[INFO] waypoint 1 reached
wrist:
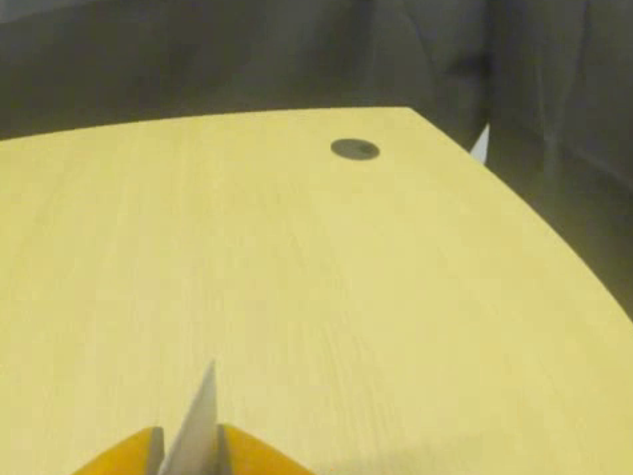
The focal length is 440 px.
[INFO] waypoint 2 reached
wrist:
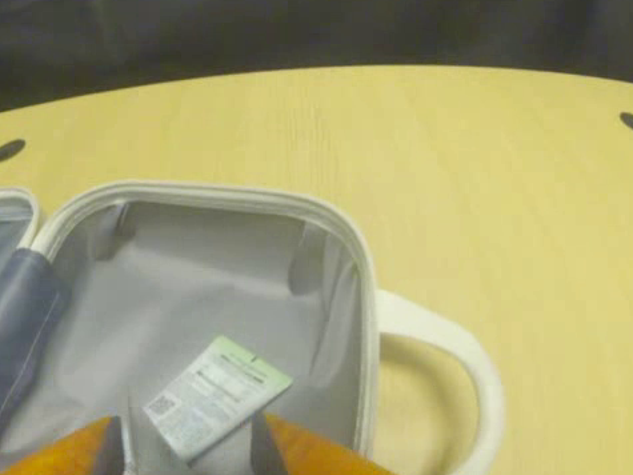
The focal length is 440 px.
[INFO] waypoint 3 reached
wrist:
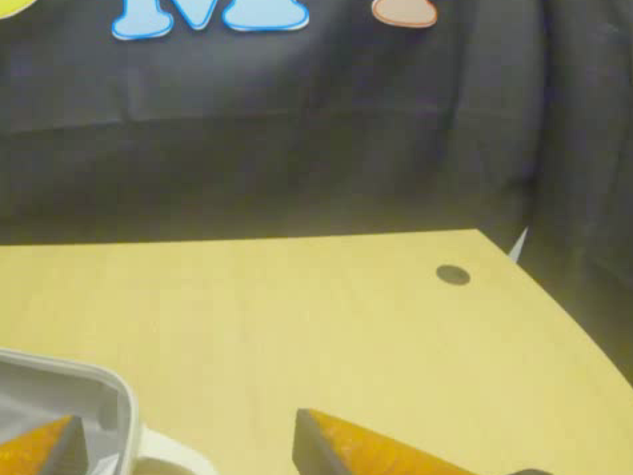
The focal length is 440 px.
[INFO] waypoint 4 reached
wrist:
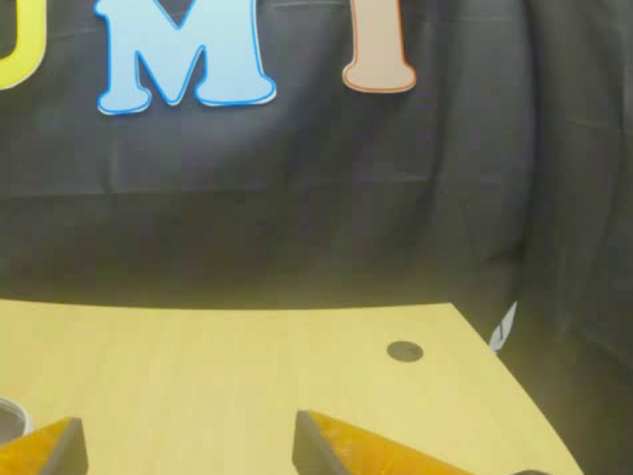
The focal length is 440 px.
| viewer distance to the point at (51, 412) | 39.4 cm |
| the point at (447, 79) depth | 77.8 cm |
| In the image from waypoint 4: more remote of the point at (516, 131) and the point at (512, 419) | the point at (516, 131) |
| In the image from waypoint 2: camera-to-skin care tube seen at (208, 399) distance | 23.2 cm |
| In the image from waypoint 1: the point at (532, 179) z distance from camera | 66.9 cm |
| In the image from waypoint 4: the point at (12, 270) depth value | 75.2 cm |
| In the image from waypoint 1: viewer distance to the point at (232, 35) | 60.9 cm |
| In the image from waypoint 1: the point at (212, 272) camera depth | 29.8 cm |
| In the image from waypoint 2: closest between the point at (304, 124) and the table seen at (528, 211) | the table seen at (528, 211) |
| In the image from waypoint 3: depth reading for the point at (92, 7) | 57.9 cm |
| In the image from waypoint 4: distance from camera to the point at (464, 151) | 81.0 cm |
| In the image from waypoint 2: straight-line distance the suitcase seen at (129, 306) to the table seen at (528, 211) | 34.8 cm |
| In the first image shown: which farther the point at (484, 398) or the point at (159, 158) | the point at (159, 158) |
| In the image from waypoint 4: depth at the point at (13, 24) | 61.9 cm |
